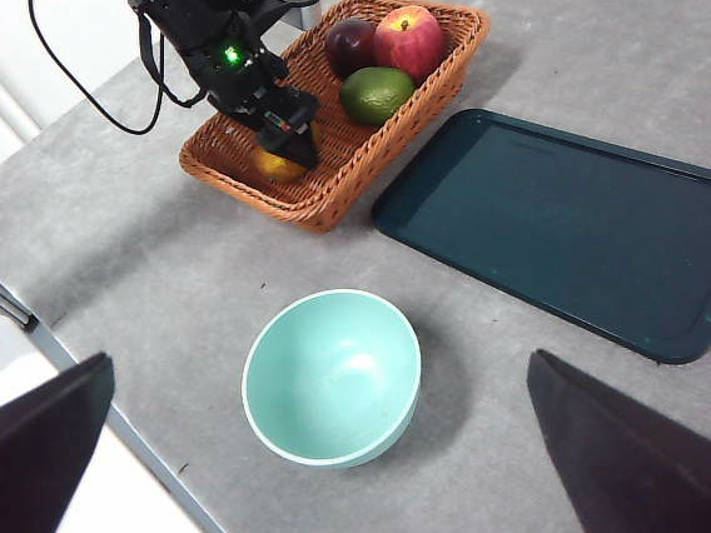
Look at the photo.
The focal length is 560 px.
### My fingers vs the basket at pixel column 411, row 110: how far apart, left to right?
0.078 meters to the right

### What lateral correction lines the TCP up with the golden oval fruit?
0.042 meters to the left

### The bowl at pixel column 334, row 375 or the green fruit: which one is nearer the fingertips?
the bowl

### How far in front of the tool tip does the flat dark tray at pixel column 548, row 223 sit along the tool axis, ignoring sideways offset?
0.309 meters

### how far left or right do the fingers have to go to be in line with the flat dark tray
0.177 meters to the right

### Quick check: fingertips to the basket, along the approach axis, how far?
0.388 meters

